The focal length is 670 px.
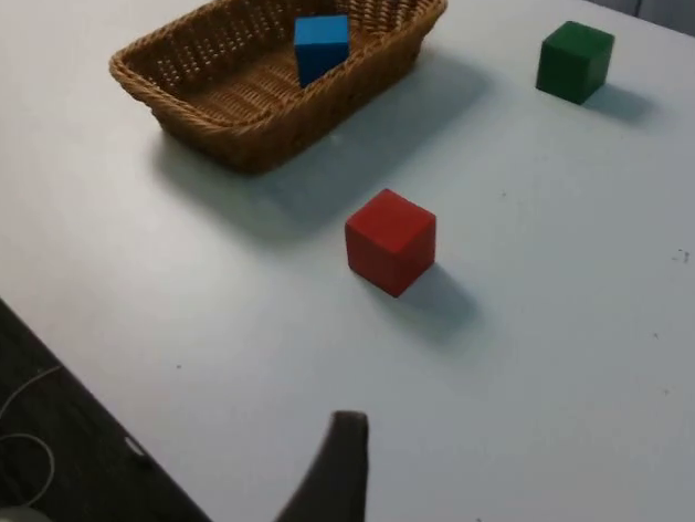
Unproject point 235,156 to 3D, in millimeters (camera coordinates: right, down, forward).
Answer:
(-98, -91, 593)

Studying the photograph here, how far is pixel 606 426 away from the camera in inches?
16.89

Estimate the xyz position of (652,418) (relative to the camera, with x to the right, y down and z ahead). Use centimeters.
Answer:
(19.4, 10.1, 43.1)

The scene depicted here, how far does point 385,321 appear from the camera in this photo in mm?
496

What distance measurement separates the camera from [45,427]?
1.415 metres

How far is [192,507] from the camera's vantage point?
0.413m

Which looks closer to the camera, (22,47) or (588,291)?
(588,291)

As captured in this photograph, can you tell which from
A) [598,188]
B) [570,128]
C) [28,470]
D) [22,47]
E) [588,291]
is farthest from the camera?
[28,470]

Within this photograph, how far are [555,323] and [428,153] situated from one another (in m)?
0.213

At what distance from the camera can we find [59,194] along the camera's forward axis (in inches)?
24.19

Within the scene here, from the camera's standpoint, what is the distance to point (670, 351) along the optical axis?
1.522ft

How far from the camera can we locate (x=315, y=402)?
1.486ft

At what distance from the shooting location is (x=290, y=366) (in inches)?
18.64

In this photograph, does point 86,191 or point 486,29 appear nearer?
point 86,191

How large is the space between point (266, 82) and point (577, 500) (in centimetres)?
49.2

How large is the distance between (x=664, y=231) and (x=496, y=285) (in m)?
0.147

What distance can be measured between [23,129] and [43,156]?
5.5 cm

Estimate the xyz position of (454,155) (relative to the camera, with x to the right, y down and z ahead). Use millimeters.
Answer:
(98, -96, 619)

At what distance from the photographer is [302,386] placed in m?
0.462

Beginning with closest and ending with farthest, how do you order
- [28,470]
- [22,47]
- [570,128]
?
[570,128]
[22,47]
[28,470]

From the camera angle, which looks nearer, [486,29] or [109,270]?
[109,270]

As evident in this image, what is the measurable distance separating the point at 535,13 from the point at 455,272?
40.6cm

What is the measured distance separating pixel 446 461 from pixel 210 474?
0.149 metres
